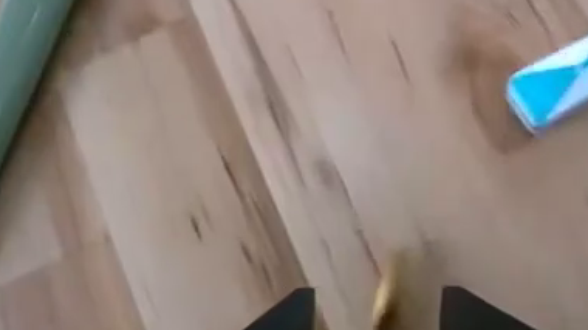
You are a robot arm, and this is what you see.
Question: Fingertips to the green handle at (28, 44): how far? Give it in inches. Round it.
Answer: 5 in

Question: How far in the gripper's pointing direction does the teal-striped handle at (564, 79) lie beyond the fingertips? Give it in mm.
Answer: 22 mm

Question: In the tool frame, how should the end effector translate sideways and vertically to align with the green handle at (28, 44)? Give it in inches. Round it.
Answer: left by 4 in, up by 2 in

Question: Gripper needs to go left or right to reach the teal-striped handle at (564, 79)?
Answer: right

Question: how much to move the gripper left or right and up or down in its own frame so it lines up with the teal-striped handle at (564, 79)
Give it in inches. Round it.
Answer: right by 2 in, up by 2 in

